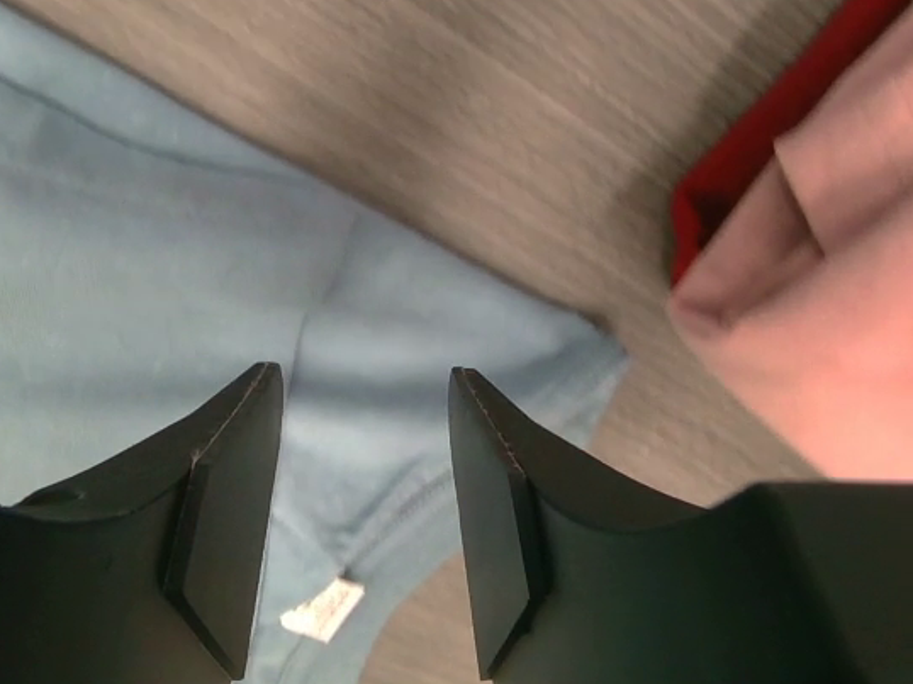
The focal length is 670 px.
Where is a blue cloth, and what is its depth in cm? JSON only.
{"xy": [63, 257], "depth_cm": 19.0}
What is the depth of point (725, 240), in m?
0.17
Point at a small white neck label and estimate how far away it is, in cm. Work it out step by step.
Position in the image: (316, 618)
Edge pixels: (298, 633), (364, 589)
Apparent size = √((364 - 298)² + (633 - 589)²) = 79 px
Physical size ≈ 3.0 cm
Depth = focal length · physical size / apparent size = 670 · 3.0 / 79 = 25.4 cm
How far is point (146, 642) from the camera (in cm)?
6.7
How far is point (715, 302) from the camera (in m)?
0.16
